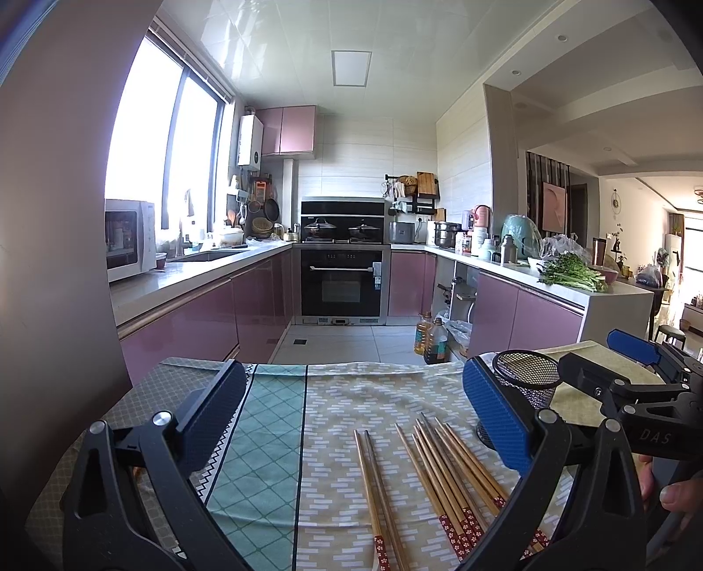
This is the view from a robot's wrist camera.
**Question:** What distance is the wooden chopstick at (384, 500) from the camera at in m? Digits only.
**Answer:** 0.18

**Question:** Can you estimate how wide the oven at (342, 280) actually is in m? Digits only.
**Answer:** 0.88

